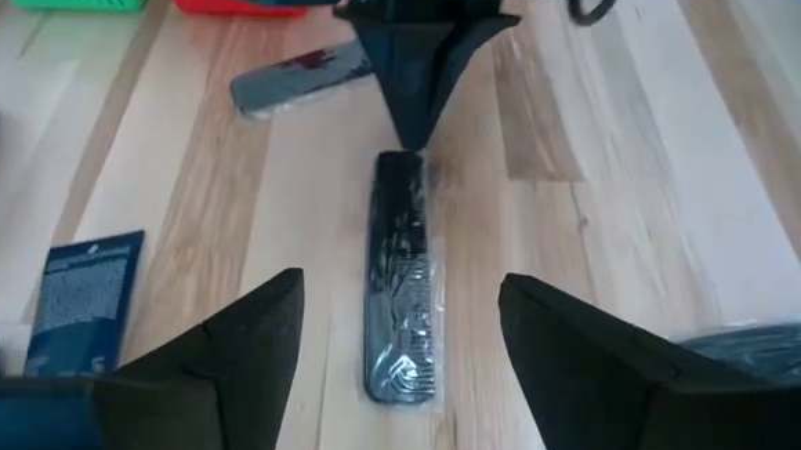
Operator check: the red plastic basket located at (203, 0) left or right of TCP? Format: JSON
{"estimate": "left"}

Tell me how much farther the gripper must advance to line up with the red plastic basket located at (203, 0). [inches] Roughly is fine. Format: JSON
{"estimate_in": 9}

